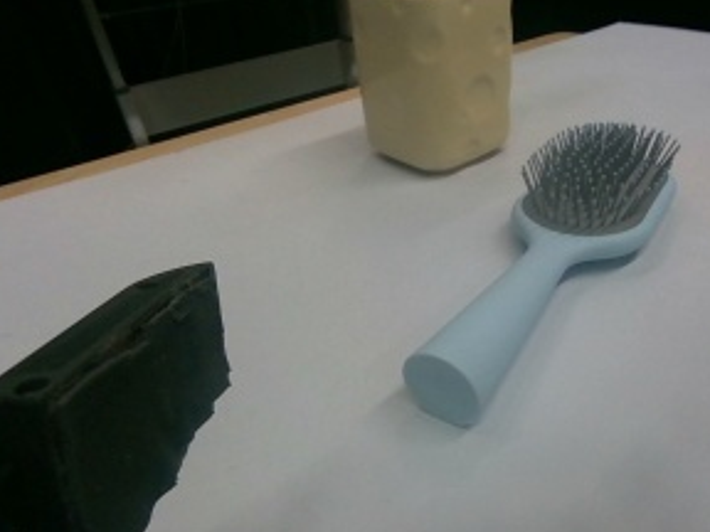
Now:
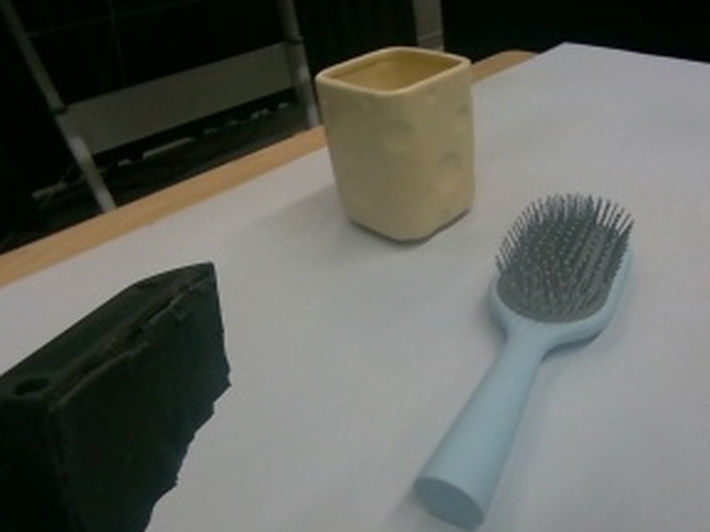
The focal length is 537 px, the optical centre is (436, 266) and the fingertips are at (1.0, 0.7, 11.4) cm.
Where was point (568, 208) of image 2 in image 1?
[607, 130]
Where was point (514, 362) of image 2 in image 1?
[532, 267]
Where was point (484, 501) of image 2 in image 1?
[483, 393]
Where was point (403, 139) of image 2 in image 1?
[432, 48]
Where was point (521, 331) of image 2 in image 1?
[543, 242]
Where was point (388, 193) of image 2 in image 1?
[414, 114]
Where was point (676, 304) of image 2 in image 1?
out of view
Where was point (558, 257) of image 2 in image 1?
[591, 173]
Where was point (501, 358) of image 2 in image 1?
[519, 263]
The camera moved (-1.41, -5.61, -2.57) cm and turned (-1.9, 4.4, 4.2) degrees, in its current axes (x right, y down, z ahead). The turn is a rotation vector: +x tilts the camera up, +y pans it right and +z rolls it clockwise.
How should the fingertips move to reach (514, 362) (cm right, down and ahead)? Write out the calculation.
Match in image 1: (532, 267)
Lens distortion: small
Corrected for the turn = (532, 267) rotated by (1.9, -4.4, -4.2) degrees = (489, 244)
Disparity in y = 244 - 362 = -118 px
Pixels from centre = 244 - 266 = -22 px
Depth = (focal length × move down - pixels from centre × move ahead) / disparity = (537 × (-5.61) - (-22) × (-2.57)) / (-118) = (-3012.57 - 56.54) / (-118) = -3069.11 / (-118) = 26.0 cm
Right of the camera = (x - centre x) × depth / focal length = (514 - 436) × 26.0 / 537 = 3.8 cm
Down from the camera = (y - centre y) × depth / focal length = (362 - 266) × 26.0 / 537 = 4.6 cm
From the fingertips = (right, down, depth) - fingertips = (3.8, 4.6, 26.0) - (1.0, 0.7, 11.4) = (2.8, 3.9, 14.6) cm
Between the fingers? no
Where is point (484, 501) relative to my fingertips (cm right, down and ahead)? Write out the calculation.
Match in image 1: (483, 393)
Lens distortion: small
Corrected for the turn = (483, 393) rotated by (1.9, -4.4, -4.2) degrees = (450, 372)
Disparity in y = 372 - 501 = -129 px
Pixels from centre = 372 - 266 = 106 px
Depth = (focal length × move down - pixels from centre × move ahead) / disparity = (537 × (-5.61) - 106 × (-2.57)) / (-129) = (-3012.57 - (-272.42)) / (-129) = -2740.15 / (-129) = 21.2 cm
Right of the camera = (x - centre x) × depth / focal length = (484 - 436) × 21.2 / 537 = 1.9 cm
Down from the camera = (y - centre y) × depth / focal length = (501 - 266) × 21.2 / 537 = 9.3 cm
From the fingertips = (right, down, depth) - fingertips = (1.9, 9.3, 21.2) - (1.0, 0.7, 11.4) = (0.9, 8.6, 9.8) cm
Between the fingers? no
